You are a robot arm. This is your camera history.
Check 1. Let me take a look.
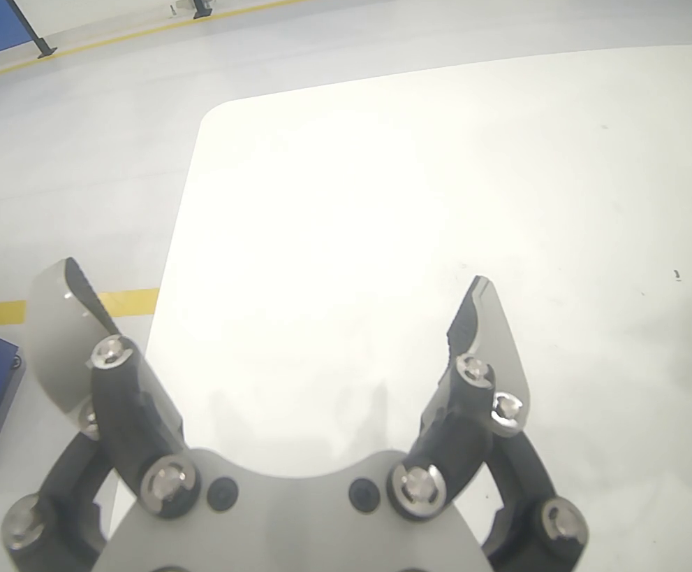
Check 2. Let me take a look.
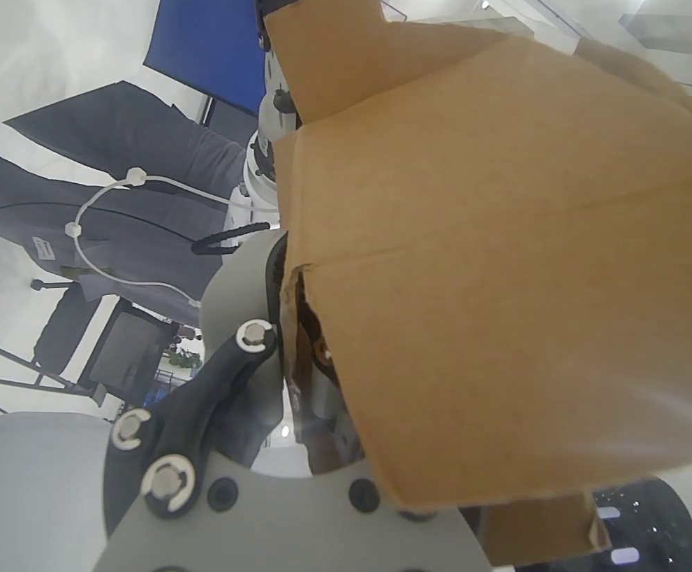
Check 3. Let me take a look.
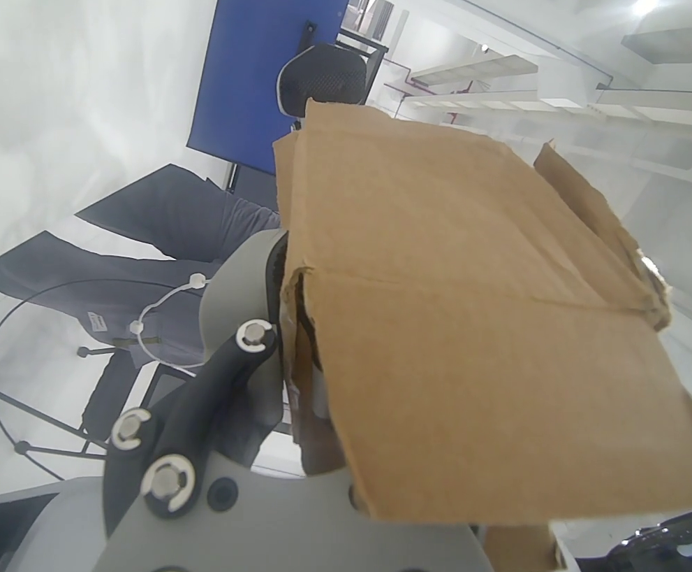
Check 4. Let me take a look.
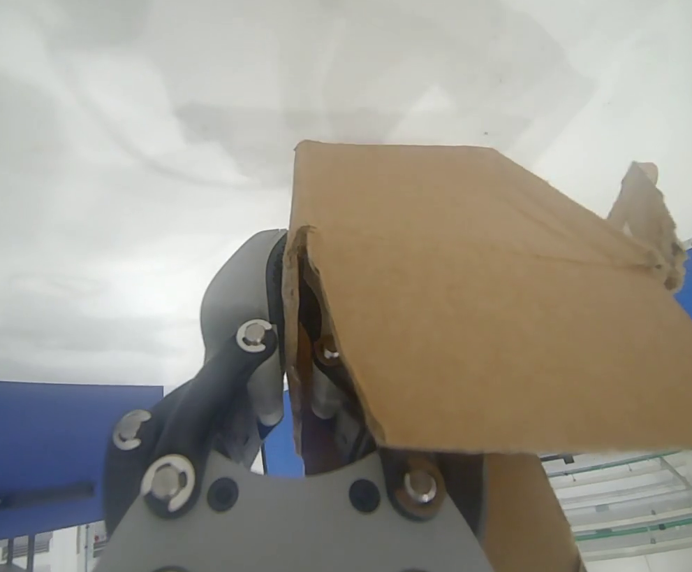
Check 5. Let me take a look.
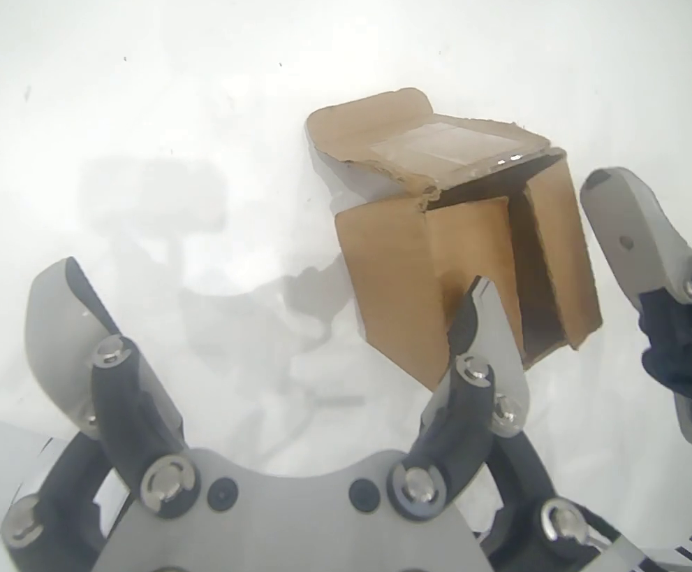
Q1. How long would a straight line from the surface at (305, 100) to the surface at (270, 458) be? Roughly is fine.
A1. About 0.2 meters

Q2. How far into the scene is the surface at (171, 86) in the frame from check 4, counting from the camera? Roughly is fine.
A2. About 0.1 meters

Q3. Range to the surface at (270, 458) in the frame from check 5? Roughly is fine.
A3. About 0.2 meters

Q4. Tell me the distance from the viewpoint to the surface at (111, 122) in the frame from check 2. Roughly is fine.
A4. About 0.7 meters

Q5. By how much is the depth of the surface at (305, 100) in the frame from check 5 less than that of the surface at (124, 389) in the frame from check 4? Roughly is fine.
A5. 0.4 meters

